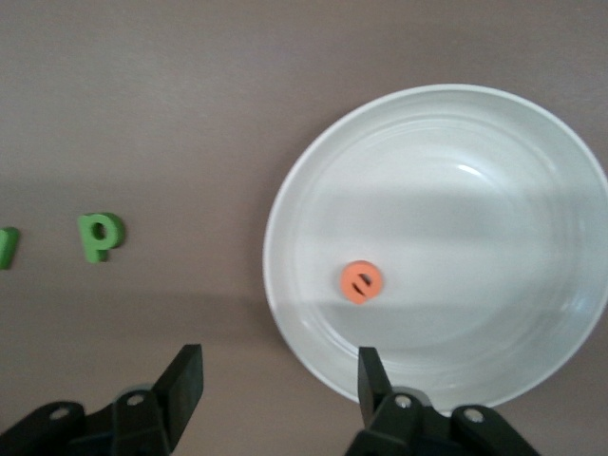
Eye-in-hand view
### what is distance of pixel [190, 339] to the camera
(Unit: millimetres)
257 millimetres

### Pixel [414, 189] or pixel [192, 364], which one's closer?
pixel [192, 364]

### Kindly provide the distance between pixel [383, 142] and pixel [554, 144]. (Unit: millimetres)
91 millimetres

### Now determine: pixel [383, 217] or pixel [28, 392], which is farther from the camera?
pixel [28, 392]

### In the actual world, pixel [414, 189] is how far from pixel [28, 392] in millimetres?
316 millimetres

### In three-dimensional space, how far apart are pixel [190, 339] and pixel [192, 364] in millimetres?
122 millimetres

